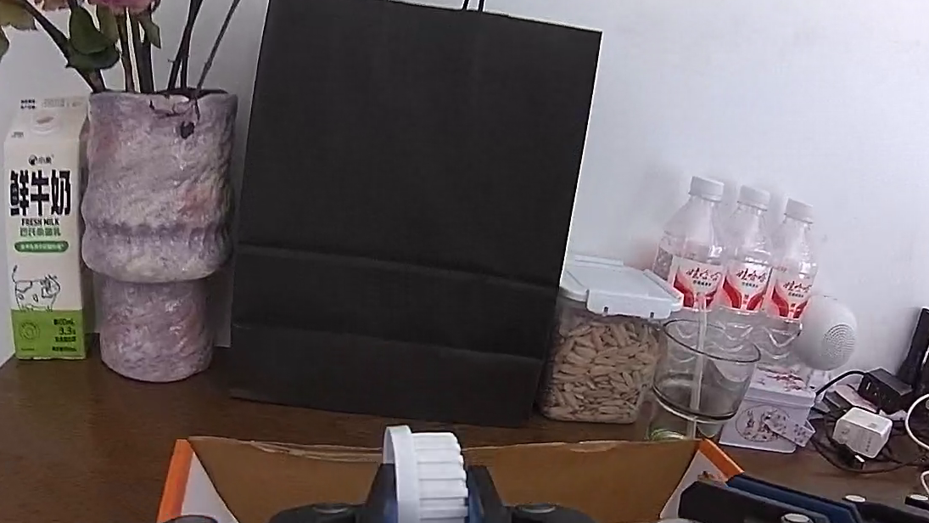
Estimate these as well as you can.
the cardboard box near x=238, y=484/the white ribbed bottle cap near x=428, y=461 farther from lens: cardboard box
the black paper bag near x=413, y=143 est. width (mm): 248
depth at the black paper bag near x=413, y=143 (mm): 455
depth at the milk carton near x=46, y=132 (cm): 44
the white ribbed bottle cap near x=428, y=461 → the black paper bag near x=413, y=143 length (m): 0.37
